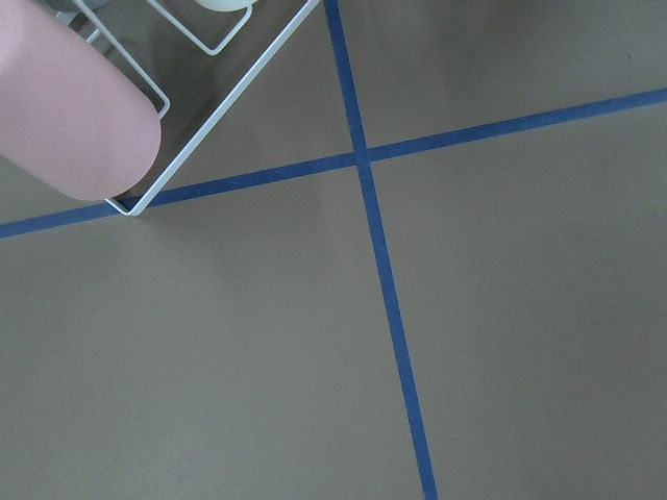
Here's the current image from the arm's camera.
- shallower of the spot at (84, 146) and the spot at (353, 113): spot at (84, 146)
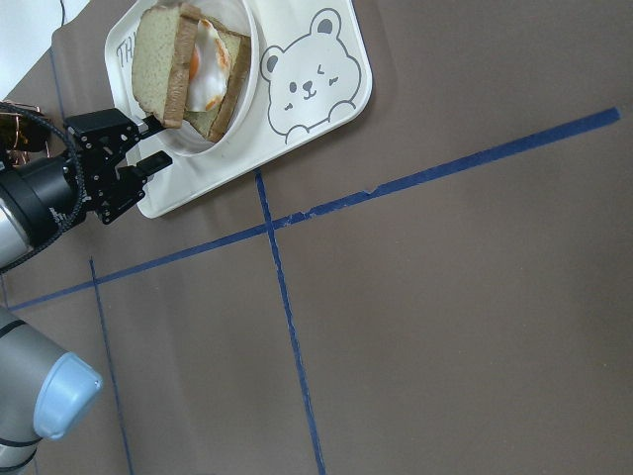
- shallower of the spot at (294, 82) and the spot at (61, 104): spot at (294, 82)
